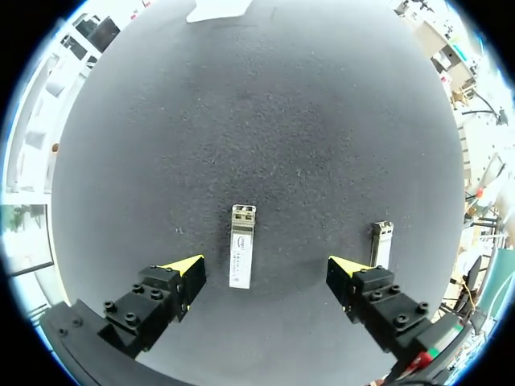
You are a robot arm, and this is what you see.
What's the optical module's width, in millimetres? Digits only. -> 14
